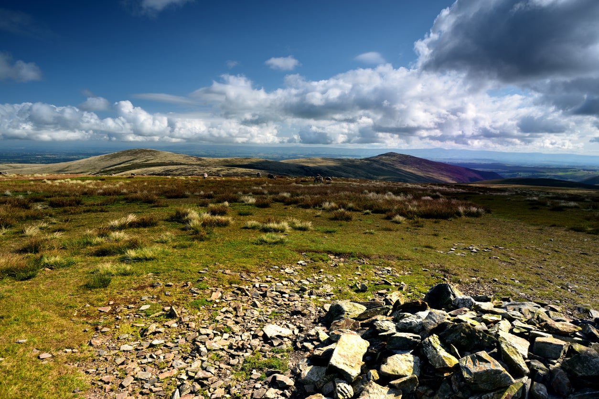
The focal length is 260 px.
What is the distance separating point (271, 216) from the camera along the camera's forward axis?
56.0ft

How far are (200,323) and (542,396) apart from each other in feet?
19.4

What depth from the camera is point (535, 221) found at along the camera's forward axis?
746 inches

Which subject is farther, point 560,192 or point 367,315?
point 560,192

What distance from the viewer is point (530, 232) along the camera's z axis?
15.7 meters

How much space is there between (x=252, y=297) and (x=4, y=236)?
11.9m

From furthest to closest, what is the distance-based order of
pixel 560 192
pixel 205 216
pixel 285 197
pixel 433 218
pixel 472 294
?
1. pixel 560 192
2. pixel 285 197
3. pixel 433 218
4. pixel 205 216
5. pixel 472 294

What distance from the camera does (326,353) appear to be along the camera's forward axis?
4.64 m

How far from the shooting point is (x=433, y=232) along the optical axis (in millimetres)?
15266

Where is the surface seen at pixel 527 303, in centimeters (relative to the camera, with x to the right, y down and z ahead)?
(544, 250, 612)

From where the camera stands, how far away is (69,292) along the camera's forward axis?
6387 millimetres

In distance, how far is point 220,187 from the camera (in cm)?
3469

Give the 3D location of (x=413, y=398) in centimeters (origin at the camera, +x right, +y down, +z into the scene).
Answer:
(170, 297, 382)

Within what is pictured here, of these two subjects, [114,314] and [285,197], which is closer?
[114,314]

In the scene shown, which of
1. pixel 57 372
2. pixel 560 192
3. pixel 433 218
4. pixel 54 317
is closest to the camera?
pixel 57 372

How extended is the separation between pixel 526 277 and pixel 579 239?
9.43 m

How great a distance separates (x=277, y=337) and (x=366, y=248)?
23.6ft

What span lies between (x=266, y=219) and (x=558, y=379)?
43.7 ft

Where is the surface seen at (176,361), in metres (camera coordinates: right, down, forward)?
(-2.19, 2.88, 4.57)

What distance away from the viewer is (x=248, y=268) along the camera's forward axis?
8680 mm

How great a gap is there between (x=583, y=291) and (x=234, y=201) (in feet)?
69.0

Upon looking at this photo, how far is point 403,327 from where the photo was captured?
504cm

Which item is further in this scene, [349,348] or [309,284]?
[309,284]
